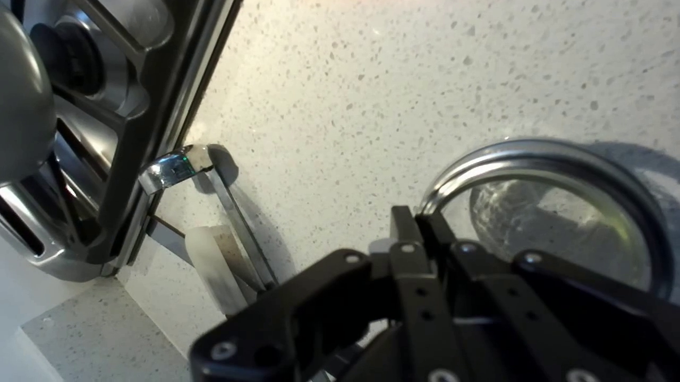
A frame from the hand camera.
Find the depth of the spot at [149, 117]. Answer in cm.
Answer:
Maybe 29.1 cm.
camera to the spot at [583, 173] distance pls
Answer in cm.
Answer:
Close to 16.3 cm.
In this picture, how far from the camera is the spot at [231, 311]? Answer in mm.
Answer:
Somewhere near 353 mm.
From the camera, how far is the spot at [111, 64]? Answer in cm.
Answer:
Depth: 37.5 cm.
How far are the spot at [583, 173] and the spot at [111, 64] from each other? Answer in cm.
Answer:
I get 40.3 cm.
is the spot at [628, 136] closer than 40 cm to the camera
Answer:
yes
